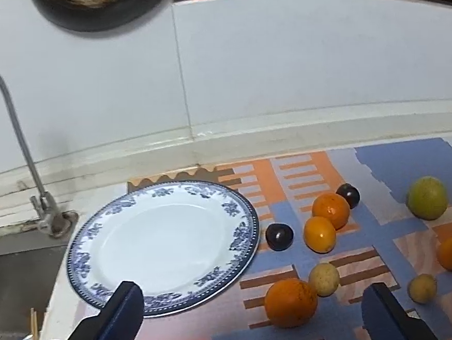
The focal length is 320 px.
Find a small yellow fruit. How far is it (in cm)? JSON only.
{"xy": [323, 279], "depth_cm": 25.6}
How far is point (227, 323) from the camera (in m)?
0.25
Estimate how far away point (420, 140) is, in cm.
49.6
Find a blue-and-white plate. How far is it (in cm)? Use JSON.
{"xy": [182, 240], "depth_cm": 33.9}
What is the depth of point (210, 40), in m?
0.40
